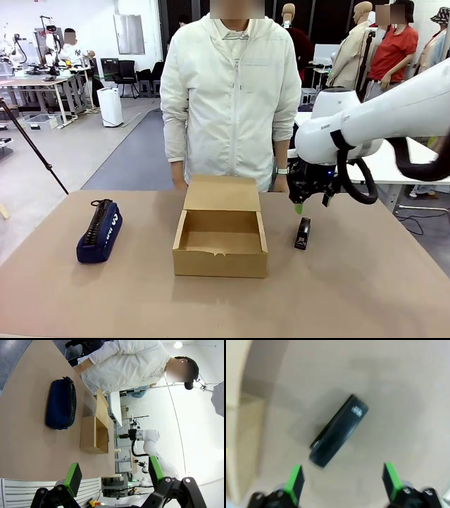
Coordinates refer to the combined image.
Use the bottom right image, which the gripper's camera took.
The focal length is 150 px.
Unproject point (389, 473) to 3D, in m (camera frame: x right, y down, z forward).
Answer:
(0.042, 0.041, 0.114)

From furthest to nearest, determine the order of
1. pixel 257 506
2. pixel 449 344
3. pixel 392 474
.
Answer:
pixel 449 344 → pixel 392 474 → pixel 257 506

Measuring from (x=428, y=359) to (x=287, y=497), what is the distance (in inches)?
11.46

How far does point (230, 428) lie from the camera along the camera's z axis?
161 millimetres

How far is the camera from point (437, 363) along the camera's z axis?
21.7 centimetres

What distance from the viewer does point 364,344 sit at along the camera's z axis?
0.213m

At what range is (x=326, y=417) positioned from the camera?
0.247 meters

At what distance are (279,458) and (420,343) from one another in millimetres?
344

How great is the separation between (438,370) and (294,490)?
29.6 cm

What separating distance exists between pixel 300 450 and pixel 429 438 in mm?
258

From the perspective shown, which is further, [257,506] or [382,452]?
[382,452]

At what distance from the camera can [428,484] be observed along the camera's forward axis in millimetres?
299

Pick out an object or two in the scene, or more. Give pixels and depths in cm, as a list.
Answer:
- stapler (339, 431): 20.8 cm

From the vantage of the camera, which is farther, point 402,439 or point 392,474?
point 402,439

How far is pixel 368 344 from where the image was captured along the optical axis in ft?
0.697

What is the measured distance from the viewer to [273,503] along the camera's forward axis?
0.087 meters

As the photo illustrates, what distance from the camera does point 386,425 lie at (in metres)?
0.253

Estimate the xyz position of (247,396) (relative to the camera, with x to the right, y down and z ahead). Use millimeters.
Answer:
(-154, -47, 215)
